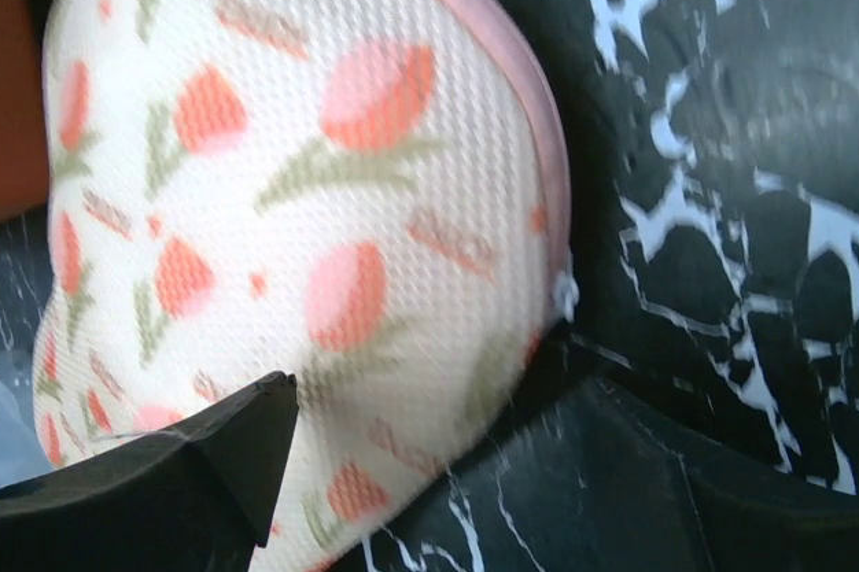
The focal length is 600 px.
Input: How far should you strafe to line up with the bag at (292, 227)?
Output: left: 3.2 centimetres
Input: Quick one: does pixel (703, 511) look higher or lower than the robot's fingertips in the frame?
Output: lower
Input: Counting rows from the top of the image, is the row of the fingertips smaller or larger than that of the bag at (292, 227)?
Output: larger
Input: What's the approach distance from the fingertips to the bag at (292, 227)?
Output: 2.5 centimetres
